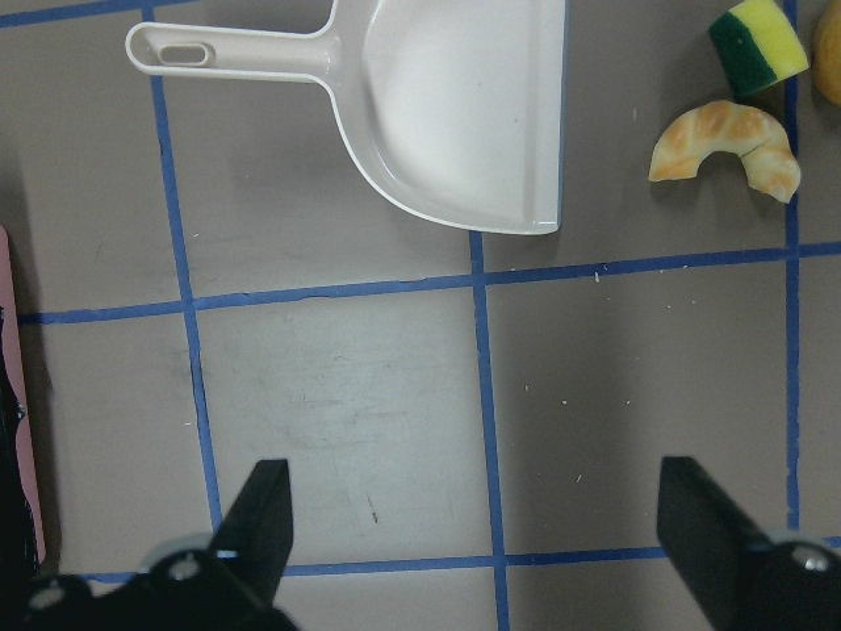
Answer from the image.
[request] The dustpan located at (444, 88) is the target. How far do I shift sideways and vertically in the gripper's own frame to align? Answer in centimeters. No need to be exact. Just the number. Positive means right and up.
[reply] [-1, 14]
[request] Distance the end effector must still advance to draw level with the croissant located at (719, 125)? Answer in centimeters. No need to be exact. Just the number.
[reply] 31
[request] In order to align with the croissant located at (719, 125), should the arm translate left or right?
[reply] right
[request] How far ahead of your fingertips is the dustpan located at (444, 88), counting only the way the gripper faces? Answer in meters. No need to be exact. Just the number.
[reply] 0.34
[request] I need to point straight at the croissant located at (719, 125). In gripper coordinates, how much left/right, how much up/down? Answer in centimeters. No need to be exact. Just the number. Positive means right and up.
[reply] [18, 11]
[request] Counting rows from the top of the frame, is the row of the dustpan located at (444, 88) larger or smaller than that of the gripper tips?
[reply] smaller
